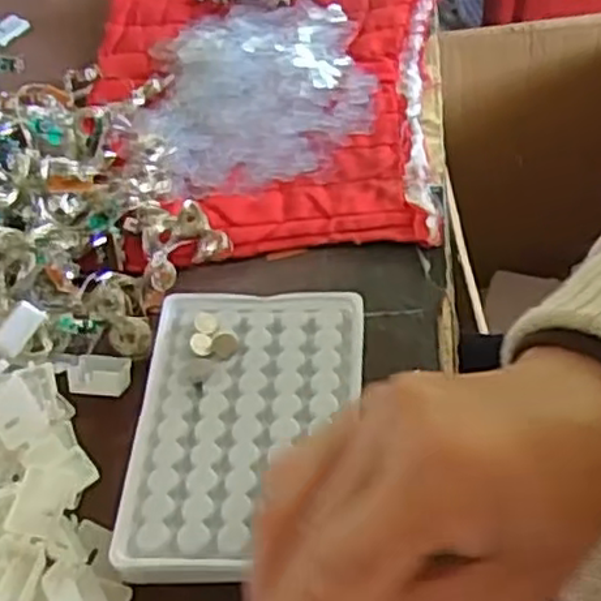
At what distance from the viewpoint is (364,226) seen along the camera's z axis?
0.443 meters

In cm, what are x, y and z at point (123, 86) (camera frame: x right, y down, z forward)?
(-11.5, -14.0, 54.0)

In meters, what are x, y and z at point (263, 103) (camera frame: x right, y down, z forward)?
(-0.022, -0.121, 0.505)

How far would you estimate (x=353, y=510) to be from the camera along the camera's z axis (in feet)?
0.714

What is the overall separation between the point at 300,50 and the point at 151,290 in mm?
202

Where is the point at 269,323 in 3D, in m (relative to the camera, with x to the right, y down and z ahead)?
(-0.014, 0.011, 0.388)

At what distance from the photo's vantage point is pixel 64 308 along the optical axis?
1.348 ft

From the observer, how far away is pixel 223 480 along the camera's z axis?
342 mm

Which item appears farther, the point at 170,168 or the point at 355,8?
the point at 355,8

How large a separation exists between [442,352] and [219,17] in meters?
0.308

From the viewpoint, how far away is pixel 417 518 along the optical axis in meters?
0.211

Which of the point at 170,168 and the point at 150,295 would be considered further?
the point at 170,168

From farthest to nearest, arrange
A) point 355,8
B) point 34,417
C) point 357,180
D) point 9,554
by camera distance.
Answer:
1. point 355,8
2. point 357,180
3. point 34,417
4. point 9,554

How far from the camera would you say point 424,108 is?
19.80 inches

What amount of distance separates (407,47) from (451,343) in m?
0.229

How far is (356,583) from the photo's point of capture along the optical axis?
0.208m

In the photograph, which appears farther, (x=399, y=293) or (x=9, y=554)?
(x=399, y=293)

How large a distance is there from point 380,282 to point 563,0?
132.0cm

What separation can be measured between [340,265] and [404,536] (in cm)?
23.9

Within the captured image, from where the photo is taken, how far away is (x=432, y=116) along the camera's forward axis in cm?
50.1

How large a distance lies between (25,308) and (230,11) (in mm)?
291

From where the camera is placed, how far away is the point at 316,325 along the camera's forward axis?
38.5cm

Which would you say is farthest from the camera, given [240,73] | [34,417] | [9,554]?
[240,73]
